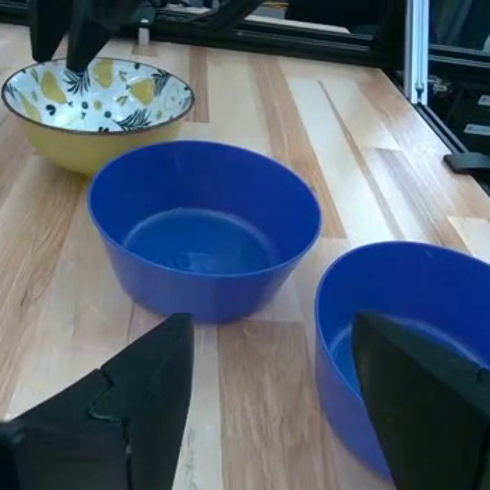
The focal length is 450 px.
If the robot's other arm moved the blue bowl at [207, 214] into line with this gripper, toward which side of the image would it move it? Right
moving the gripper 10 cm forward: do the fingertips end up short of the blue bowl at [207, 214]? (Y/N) Y
